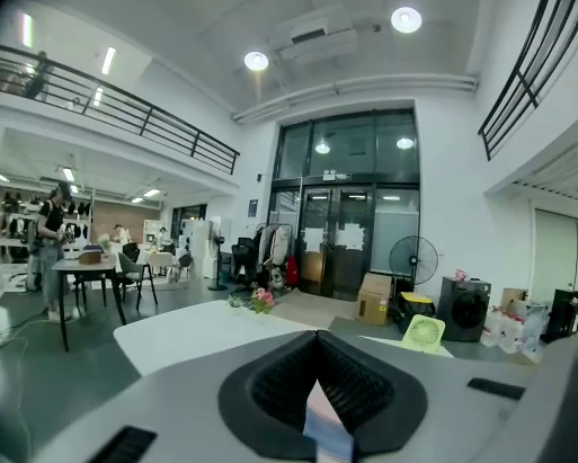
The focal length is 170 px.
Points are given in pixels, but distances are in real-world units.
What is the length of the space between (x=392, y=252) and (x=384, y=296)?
2.963ft

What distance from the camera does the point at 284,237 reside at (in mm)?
4102

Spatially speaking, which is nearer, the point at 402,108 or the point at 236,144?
the point at 402,108

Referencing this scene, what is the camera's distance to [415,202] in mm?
3074

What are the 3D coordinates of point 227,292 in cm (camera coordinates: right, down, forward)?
(-147.3, 139.2, 382.2)

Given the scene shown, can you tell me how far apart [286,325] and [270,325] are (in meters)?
0.073

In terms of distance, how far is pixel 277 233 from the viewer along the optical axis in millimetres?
3941

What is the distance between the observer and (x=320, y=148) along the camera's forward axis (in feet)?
14.751

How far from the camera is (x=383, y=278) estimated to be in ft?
9.608

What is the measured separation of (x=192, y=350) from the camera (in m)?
0.456

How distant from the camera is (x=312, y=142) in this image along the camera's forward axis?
4649 millimetres

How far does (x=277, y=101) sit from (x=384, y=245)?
191.04 inches

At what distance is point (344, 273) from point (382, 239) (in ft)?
3.800

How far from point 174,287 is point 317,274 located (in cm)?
353.1

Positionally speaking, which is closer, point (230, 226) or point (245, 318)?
point (245, 318)

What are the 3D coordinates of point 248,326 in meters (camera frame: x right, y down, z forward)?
(-0.186, 0.407, 0.684)

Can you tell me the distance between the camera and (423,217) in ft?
9.008

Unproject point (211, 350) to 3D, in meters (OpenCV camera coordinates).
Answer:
(-0.269, 0.383, 0.476)

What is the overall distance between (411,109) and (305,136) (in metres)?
3.012

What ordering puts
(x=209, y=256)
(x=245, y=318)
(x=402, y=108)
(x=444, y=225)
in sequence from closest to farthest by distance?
(x=245, y=318) < (x=444, y=225) < (x=402, y=108) < (x=209, y=256)

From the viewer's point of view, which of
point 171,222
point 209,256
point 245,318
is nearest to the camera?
point 245,318

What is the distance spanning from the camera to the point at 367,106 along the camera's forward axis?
3.676 m

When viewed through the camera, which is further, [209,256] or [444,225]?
[209,256]
